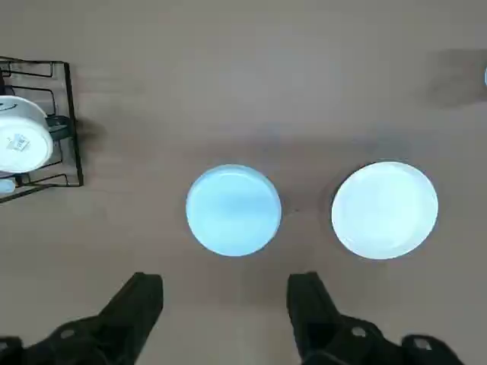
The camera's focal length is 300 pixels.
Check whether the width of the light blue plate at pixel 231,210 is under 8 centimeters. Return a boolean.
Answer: False
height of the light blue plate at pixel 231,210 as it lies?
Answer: 4 centimeters
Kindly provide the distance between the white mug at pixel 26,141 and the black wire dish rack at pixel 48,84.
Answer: 18 centimeters
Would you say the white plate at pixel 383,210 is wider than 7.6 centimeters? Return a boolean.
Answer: True
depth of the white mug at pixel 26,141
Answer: 42 centimeters
